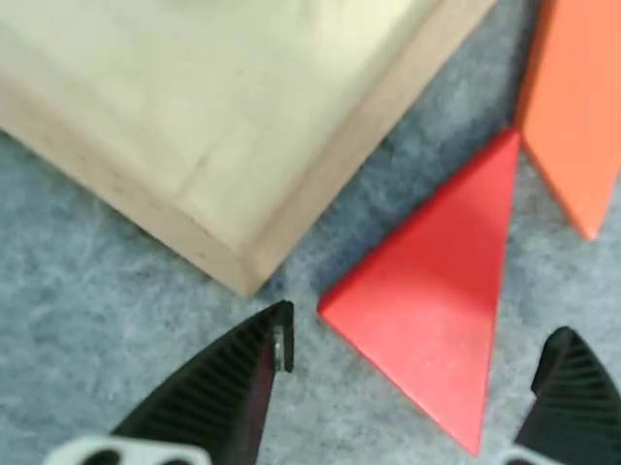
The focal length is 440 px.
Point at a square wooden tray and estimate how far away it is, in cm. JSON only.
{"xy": [218, 120], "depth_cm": 11.1}
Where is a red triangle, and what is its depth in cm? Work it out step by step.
Location: (414, 305)
Edges: (349, 272), (498, 292)
Apparent size = √((498 − 349)² + (292 − 272)²) = 150 px
Actual size ≈ 3.9 cm
Distance from the camera = focal length × actual size / apparent size = 440 × 3.9 / 150 = 11.4 cm
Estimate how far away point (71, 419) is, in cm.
13.9
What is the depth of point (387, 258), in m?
0.113
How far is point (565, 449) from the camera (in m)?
0.075
